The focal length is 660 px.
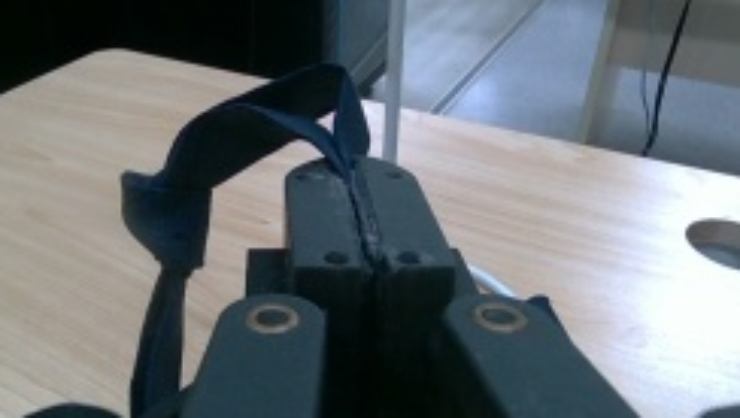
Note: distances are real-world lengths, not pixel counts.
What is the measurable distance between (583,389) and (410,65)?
2260 mm

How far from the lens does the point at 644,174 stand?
1.512 ft

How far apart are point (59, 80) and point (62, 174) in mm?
170

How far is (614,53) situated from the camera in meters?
1.451

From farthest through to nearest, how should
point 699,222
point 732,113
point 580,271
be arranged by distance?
point 732,113, point 699,222, point 580,271

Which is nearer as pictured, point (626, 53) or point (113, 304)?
point (113, 304)

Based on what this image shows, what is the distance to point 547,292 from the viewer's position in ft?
1.162

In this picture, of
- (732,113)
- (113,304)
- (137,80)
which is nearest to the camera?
(113,304)

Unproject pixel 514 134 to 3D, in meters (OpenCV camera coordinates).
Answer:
(0.104, -0.055, 0.500)

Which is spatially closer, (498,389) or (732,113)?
(498,389)

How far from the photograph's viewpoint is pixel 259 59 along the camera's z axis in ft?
4.790

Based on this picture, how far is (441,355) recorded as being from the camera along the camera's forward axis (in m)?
0.076

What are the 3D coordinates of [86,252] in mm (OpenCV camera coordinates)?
(-161, 25, 359)

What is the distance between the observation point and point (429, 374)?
8.1 cm

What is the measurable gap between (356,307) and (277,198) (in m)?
0.338

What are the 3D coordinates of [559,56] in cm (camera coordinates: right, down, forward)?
(64.9, -53.3, 235.6)

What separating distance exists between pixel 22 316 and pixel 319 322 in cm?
30.1

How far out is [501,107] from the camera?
2.005m

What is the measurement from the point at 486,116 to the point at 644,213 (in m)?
1.564

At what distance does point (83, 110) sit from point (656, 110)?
4.290ft

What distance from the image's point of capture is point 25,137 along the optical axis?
0.466 metres

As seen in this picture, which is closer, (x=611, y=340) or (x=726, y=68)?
(x=611, y=340)

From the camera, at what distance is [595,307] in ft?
1.140
